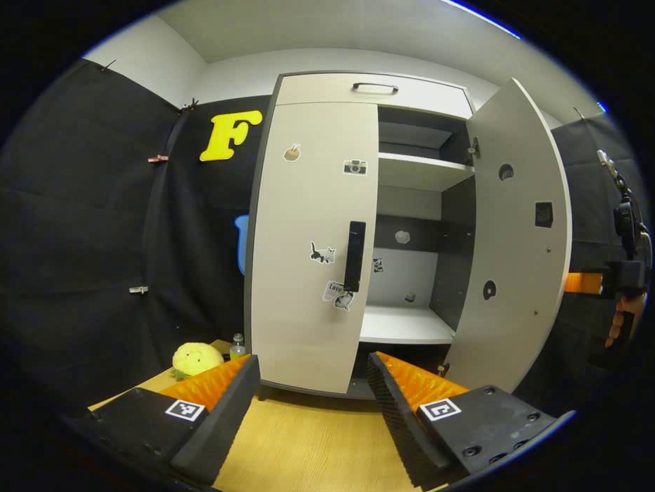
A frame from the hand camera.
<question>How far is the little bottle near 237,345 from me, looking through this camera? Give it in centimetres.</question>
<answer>Around 61.7 centimetres</answer>
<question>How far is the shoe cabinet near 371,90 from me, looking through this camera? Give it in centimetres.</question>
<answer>Around 42.6 centimetres</answer>
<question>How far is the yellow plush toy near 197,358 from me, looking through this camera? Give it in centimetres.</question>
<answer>Around 56.4 centimetres</answer>
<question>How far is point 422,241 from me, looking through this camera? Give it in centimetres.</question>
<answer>Around 70.2 centimetres</answer>
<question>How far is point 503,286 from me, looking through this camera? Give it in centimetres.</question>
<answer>Around 29.5 centimetres</answer>
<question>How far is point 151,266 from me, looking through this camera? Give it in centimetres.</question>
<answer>Around 84.4 centimetres</answer>
